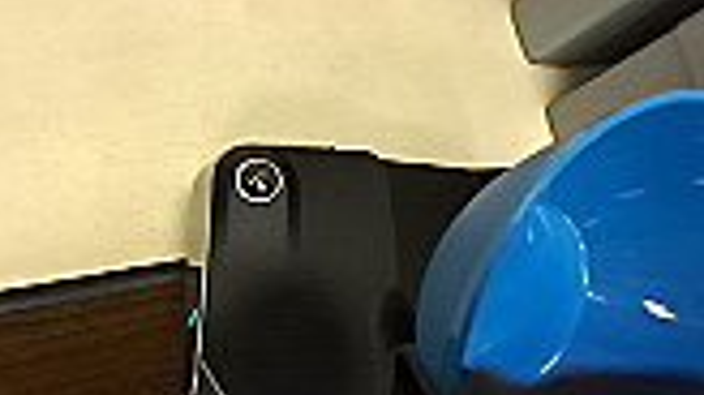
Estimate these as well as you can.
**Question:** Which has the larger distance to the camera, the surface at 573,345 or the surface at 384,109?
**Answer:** surface at 384,109

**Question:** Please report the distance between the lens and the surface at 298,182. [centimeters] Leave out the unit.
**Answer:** 50.1

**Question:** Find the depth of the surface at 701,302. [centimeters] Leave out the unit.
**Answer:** 15.9

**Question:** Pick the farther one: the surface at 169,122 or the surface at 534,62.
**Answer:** surface at 534,62

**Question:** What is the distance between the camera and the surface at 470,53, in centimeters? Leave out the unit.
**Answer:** 96.1

